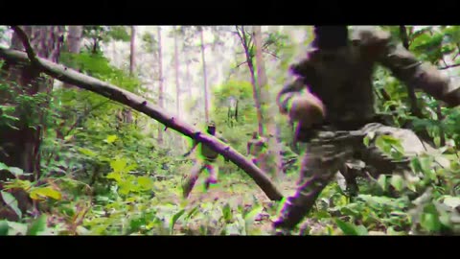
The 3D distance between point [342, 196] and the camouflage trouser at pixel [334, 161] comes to 0.9 ft.
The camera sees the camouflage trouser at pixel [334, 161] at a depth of 7.8 ft.
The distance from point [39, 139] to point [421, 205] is 8.3 ft.
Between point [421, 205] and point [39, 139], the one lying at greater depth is point [39, 139].
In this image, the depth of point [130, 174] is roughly 9.3 ft.
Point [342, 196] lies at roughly 8.3 ft from the camera.
